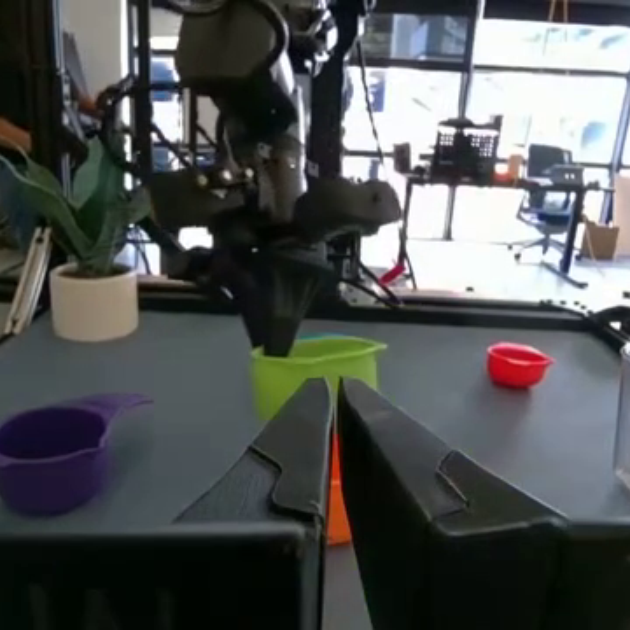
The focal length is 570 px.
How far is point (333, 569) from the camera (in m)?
0.308
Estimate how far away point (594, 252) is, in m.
4.491
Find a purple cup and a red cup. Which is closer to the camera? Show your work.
Purple cup: pixel (55, 466), depth ≈ 34.5 cm
Red cup: pixel (517, 361), depth ≈ 57.4 cm
Depths: 34.5 < 57.4
Closer: purple cup
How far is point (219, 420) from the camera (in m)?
0.487
